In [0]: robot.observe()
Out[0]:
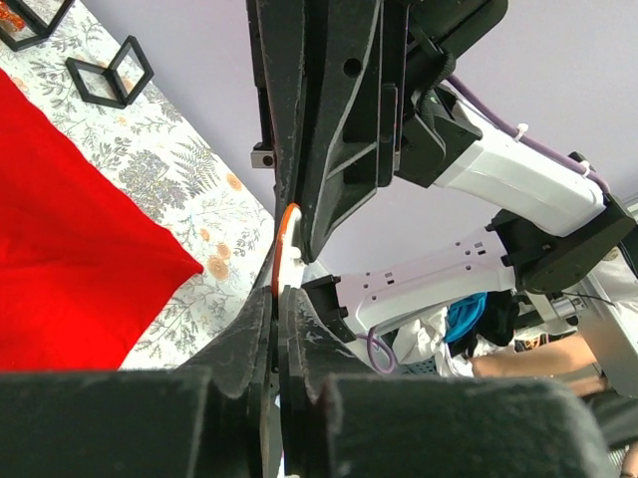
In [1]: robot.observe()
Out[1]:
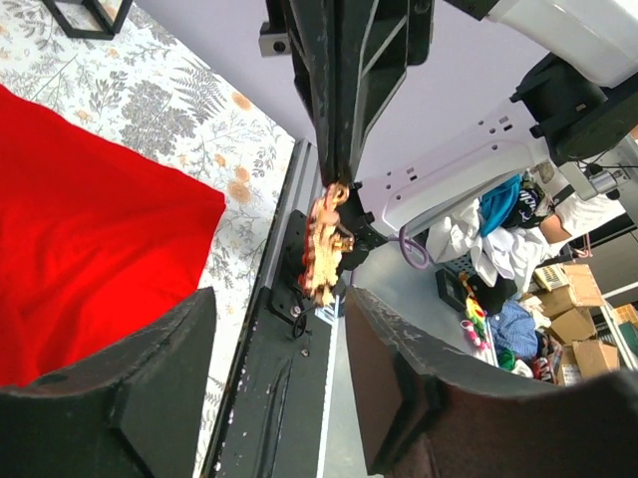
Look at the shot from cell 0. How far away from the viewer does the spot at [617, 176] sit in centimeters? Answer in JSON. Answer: {"value_cm": 72.7}
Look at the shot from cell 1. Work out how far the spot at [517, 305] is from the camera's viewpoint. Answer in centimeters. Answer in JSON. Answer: {"value_cm": 144.6}
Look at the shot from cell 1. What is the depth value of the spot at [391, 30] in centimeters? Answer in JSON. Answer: {"value_cm": 17.2}
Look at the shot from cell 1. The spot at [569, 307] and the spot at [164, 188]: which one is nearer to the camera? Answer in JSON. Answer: {"value": "spot at [164, 188]"}
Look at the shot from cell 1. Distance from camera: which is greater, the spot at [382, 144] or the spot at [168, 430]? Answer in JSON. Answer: {"value": "spot at [382, 144]"}
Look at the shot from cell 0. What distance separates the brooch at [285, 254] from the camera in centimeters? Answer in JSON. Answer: {"value_cm": 13.7}
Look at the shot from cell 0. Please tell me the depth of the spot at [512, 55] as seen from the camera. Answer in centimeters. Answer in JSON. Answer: {"value_cm": 65.4}
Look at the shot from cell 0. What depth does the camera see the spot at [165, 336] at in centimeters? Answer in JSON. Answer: {"value_cm": 47.7}
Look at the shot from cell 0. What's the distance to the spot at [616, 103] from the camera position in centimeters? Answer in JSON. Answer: {"value_cm": 67.2}
